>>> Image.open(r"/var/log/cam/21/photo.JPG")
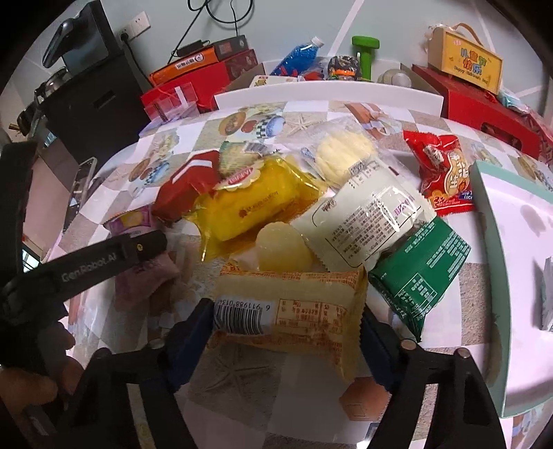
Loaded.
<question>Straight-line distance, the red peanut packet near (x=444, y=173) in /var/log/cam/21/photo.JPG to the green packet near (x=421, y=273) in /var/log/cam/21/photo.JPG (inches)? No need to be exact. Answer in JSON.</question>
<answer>{"estimate_in": 3}</answer>
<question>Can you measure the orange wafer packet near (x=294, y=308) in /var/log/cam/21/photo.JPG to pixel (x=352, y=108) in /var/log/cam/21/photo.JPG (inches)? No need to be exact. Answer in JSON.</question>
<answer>{"estimate_in": 11}</answer>
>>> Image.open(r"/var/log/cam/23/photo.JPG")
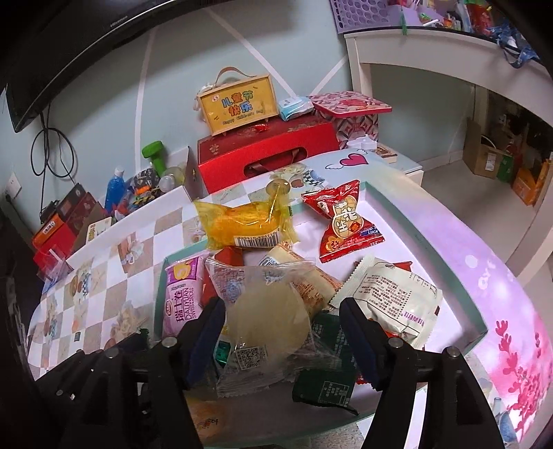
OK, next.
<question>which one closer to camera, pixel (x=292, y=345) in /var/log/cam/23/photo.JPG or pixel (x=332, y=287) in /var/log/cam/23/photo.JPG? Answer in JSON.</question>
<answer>{"estimate": "pixel (x=292, y=345) in /var/log/cam/23/photo.JPG"}</answer>
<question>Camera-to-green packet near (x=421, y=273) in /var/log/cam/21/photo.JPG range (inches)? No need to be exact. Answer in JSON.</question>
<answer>{"estimate_in": 4}</answer>
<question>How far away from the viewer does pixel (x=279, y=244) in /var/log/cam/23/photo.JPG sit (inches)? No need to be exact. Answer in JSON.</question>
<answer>{"estimate_in": 8}</answer>
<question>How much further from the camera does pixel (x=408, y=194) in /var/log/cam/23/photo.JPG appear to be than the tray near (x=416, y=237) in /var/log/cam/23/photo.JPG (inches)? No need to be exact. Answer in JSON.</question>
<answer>{"estimate_in": 3}</answer>
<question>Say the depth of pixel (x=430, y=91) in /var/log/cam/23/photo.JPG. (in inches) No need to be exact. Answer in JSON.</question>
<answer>{"estimate_in": 26}</answer>
